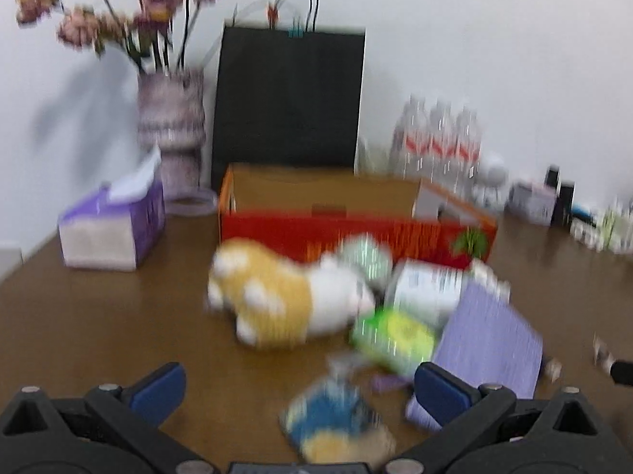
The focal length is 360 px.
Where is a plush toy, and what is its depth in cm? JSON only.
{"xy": [281, 300], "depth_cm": 24.7}
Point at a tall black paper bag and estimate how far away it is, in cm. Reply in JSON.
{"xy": [286, 90], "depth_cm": 55.6}
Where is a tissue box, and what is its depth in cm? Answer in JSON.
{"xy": [102, 235], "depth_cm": 34.9}
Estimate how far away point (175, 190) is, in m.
0.618
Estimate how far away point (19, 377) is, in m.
0.208
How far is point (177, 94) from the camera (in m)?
0.531
